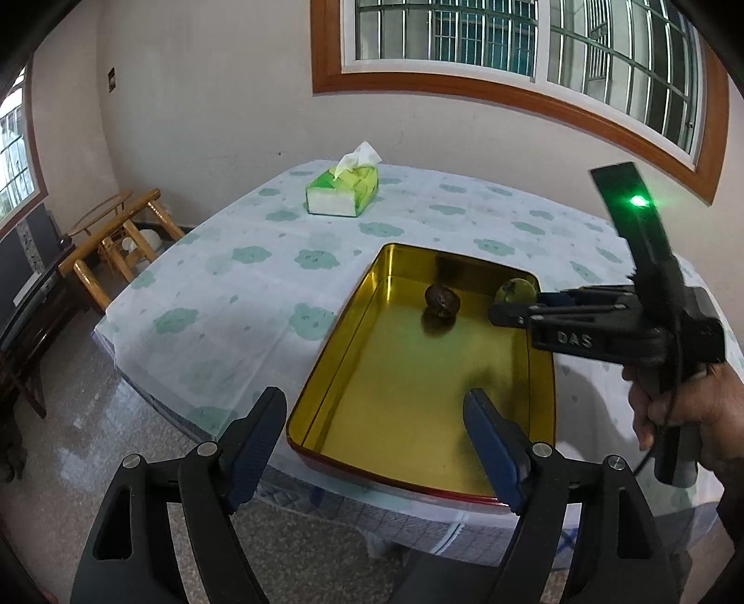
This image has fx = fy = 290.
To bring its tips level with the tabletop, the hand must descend 97mm.
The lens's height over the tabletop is 215mm.
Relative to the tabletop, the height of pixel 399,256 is 35mm.
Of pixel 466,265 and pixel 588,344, pixel 588,344 is higher.
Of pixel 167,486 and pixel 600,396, pixel 600,396 is lower.
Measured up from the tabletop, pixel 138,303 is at 0mm.
